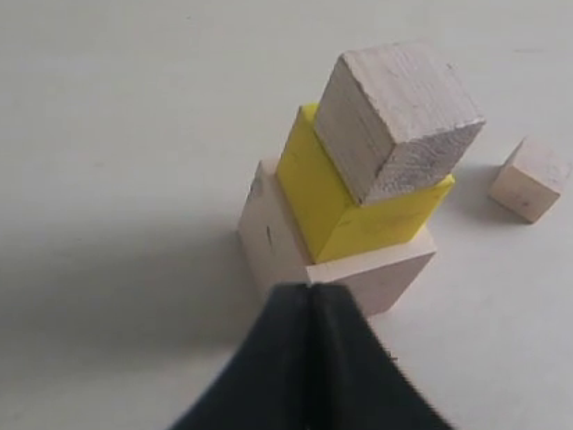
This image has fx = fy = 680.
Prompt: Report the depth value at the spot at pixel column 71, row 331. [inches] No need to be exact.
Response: 15 inches

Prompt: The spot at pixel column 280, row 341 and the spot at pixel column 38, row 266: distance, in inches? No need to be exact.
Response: 13 inches

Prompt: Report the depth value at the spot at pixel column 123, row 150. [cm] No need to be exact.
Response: 46 centimetres

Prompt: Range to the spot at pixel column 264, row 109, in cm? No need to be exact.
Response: 51 centimetres

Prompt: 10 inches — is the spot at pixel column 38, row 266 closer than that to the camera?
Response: no

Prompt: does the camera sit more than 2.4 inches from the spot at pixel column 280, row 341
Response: yes

